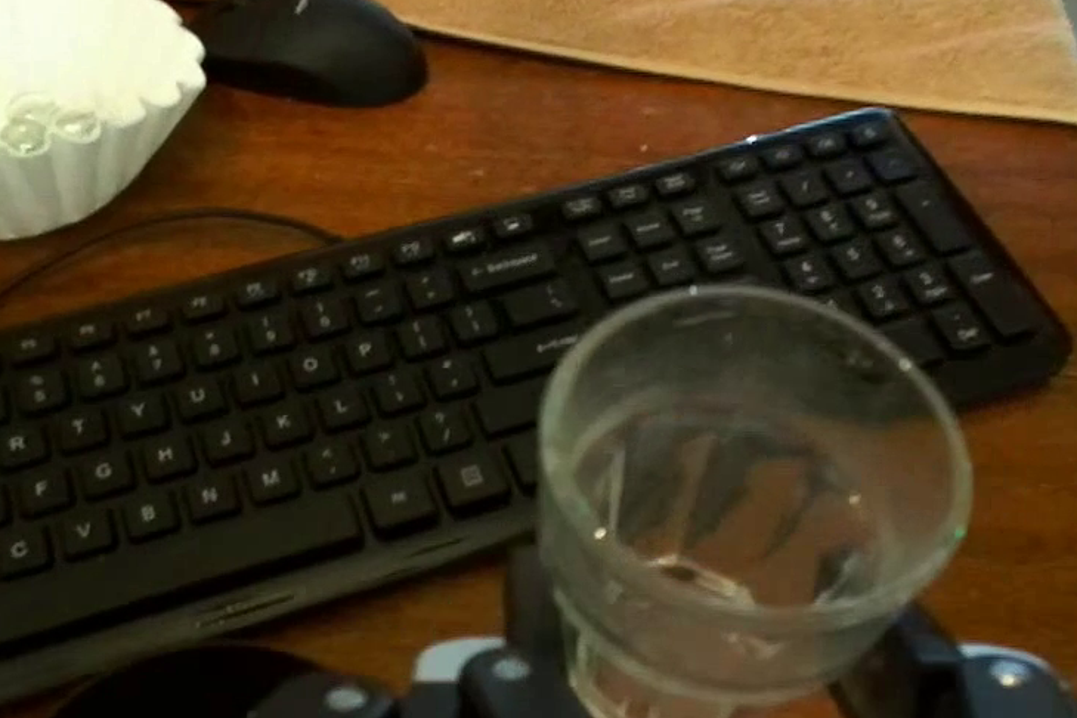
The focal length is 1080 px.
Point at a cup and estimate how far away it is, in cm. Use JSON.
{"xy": [755, 458], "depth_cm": 16.1}
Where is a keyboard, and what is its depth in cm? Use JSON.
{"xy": [33, 503], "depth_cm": 32.7}
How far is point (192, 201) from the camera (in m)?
0.434
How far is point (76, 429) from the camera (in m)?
0.341
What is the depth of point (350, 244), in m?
0.388
